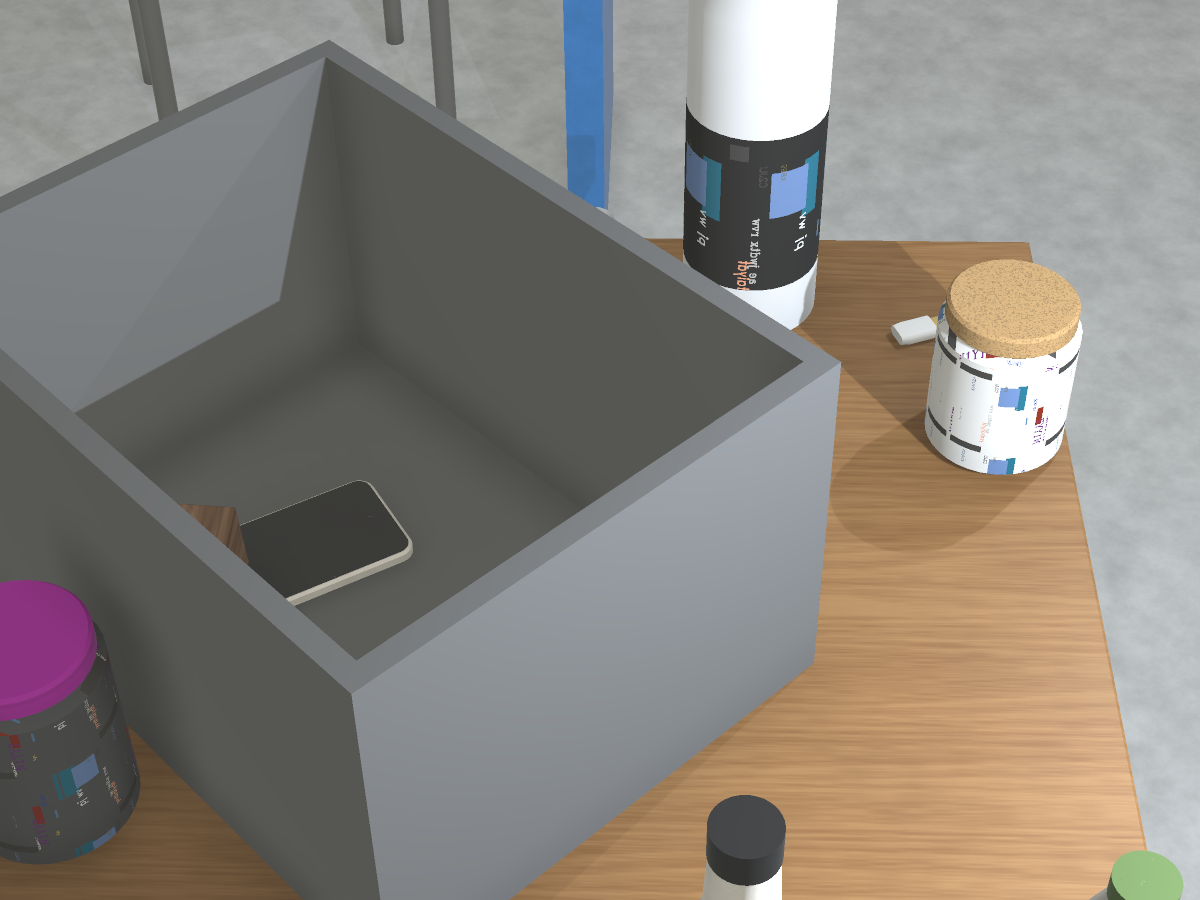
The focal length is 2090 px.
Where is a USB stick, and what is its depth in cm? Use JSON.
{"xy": [915, 330], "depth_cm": 135.1}
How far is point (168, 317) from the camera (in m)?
1.223
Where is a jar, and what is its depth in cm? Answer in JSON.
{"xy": [1003, 367], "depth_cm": 120.0}
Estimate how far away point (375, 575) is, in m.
1.204
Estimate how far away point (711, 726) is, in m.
1.106
